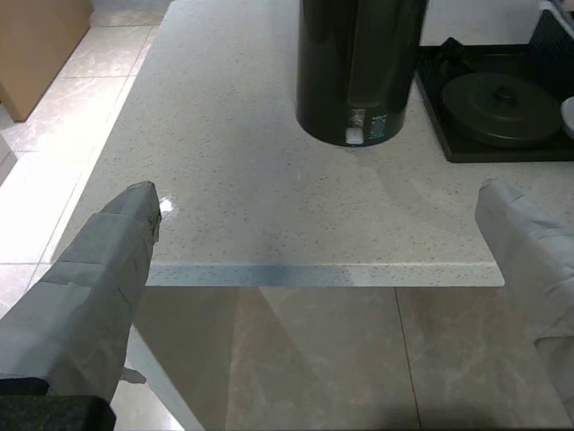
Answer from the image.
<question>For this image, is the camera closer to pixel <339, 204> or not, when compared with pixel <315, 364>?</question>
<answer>yes</answer>
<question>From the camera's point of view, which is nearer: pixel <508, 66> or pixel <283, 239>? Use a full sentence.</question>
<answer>From the camera's viewpoint, the closer of pixel <508, 66> and pixel <283, 239> is pixel <283, 239>.</answer>
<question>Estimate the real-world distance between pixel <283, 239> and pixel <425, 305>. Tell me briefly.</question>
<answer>The estimated distance from pixel <425, 305> to pixel <283, 239> is 102.4 centimeters.</answer>
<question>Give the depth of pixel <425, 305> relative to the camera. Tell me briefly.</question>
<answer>The image puts pixel <425, 305> at a depth of 129.4 centimeters.</answer>
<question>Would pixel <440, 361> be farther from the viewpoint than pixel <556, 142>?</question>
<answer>yes</answer>
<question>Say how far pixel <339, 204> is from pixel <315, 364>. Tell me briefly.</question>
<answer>The distance separating pixel <339, 204> and pixel <315, 364> is roughly 87.3 centimeters.</answer>
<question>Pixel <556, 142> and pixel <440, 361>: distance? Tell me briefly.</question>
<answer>Straight-line distance, pixel <556, 142> to pixel <440, 361>: 86.3 centimeters.</answer>
